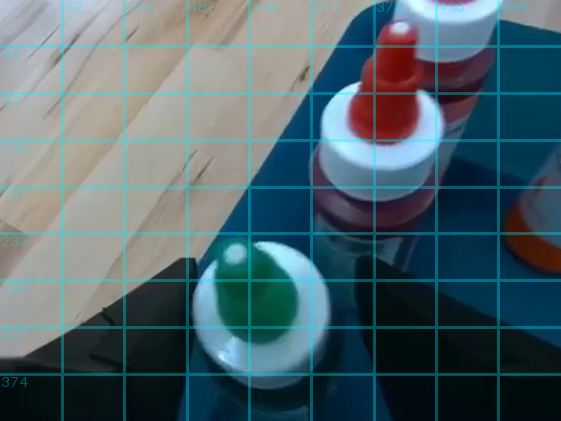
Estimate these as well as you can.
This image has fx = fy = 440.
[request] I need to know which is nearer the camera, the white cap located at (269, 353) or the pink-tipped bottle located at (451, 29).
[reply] The white cap
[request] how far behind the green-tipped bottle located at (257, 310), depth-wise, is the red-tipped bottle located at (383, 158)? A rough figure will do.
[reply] 2 cm
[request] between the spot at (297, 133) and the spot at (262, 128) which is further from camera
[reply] The spot at (262, 128)
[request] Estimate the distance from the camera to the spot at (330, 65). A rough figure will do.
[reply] 16 cm
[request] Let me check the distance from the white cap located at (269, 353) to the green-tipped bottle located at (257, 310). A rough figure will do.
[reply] 1 cm
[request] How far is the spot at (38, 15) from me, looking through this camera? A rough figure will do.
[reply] 29 cm
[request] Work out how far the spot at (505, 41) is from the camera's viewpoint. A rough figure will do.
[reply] 16 cm
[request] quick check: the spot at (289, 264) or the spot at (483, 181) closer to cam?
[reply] The spot at (289, 264)
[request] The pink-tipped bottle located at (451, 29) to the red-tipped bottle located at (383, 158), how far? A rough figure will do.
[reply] 5 cm
